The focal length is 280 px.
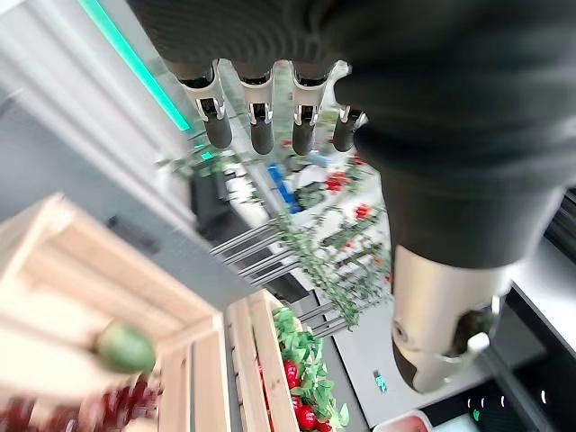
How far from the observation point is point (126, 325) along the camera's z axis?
39.6 centimetres

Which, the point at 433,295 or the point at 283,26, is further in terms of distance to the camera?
the point at 433,295

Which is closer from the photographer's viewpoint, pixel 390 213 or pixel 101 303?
pixel 390 213

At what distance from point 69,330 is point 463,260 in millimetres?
429

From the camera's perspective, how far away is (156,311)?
1.461ft

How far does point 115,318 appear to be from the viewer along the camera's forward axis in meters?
0.403

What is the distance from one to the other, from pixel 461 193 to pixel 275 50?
0.054 meters

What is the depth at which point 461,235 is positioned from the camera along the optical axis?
0.068m

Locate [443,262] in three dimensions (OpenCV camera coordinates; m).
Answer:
(0.041, 0.008, 0.077)

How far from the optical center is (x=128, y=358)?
0.364 metres

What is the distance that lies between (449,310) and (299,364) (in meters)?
0.667

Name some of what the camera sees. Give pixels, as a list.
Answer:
- green fruit [127,347]

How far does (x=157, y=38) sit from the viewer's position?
0.235 feet

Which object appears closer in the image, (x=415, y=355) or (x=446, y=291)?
(x=446, y=291)

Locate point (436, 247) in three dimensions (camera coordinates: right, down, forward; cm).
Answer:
(3.8, 0.4, 7.5)

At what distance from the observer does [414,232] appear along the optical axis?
7.6cm

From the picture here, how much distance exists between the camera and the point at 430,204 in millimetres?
67

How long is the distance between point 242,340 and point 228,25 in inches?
27.46
